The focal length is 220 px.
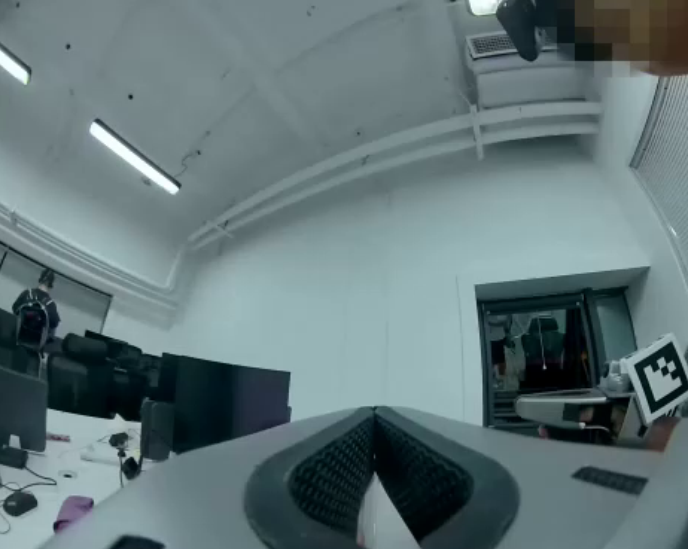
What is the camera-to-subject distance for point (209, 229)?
2882 mm

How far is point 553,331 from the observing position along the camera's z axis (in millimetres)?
1095

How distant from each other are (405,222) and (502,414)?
1541 millimetres

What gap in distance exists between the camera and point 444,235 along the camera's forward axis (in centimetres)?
150.6

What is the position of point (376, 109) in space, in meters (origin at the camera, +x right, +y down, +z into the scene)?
(0.260, -1.589, 1.910)

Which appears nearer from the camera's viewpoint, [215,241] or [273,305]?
[273,305]

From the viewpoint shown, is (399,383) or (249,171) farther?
(249,171)

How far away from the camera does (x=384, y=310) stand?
1.488 meters

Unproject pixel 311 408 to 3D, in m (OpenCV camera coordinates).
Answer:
(-0.252, 0.954, 1.453)

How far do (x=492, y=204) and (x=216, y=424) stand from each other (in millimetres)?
2080

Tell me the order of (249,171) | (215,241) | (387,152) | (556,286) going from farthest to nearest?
1. (215,241)
2. (249,171)
3. (387,152)
4. (556,286)

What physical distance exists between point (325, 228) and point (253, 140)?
1394mm

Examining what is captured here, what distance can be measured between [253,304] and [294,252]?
27.51 inches

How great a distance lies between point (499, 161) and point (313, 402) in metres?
2.439

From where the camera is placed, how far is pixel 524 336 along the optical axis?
1.180 meters

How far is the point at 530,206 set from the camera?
1.247 meters

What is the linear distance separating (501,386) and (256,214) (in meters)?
2.818

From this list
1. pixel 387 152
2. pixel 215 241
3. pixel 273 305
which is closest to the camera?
pixel 387 152

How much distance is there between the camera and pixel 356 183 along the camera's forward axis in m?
2.315

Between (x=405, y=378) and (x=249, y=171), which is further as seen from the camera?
(x=249, y=171)

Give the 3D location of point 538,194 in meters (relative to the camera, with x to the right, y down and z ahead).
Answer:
(1.383, -0.634, 1.254)

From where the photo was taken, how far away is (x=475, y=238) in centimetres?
136.7

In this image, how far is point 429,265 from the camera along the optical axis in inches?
57.50
